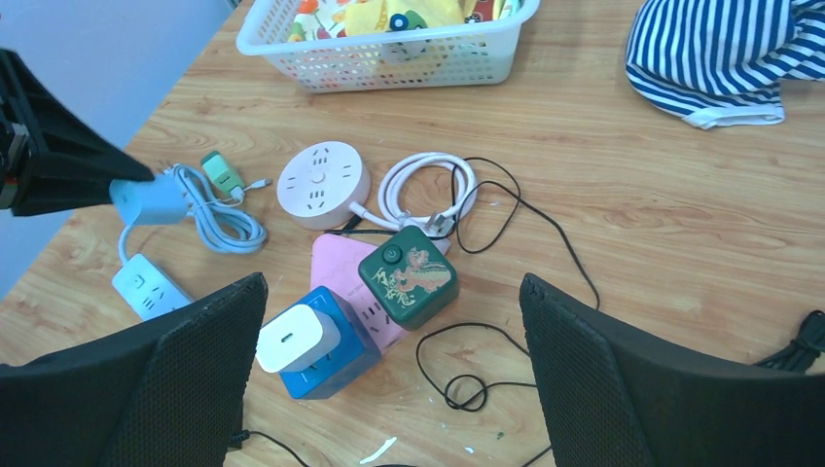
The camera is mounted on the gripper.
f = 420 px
- If you cropped inward from the right edge of this photo, which would be cut off first, the green charger plug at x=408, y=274 or the white power strip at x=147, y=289?
- The green charger plug
- Once the image is turned upside down by a half-turn rotation, is the green charger plug on the right or left of the white power strip?
- Left
- Would a camera move just long enough to touch the green charger plug be too short to touch the white power strip?
- Yes
- When rendering a z-buffer whose values increase with distance from the camera, which has the smaller value, the green charger plug or the white power strip?
- The green charger plug
